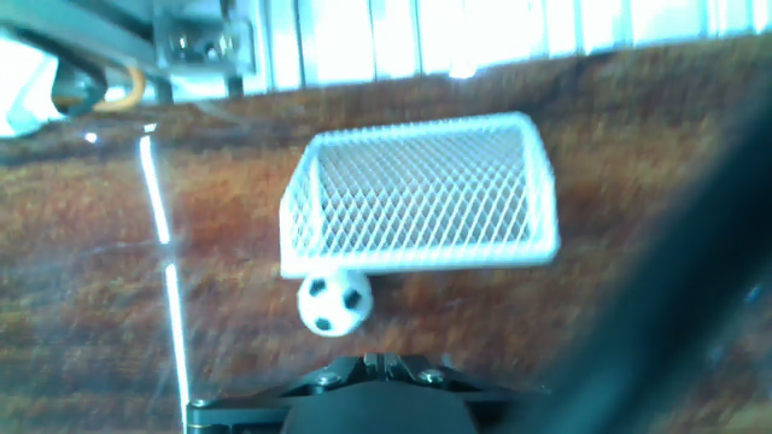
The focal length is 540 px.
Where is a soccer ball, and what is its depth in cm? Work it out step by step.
Location: (335, 293)
Edge pixels: (298, 303), (372, 303)
Size in the image = 372 - 298 = 74 px
True size ≈ 3.6 cm
Depth = focal length × true size / size in the image = 540 × 3.6 / 74 = 26.3 cm
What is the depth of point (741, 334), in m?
0.266
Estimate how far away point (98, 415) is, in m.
0.308
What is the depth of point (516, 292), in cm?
27.8
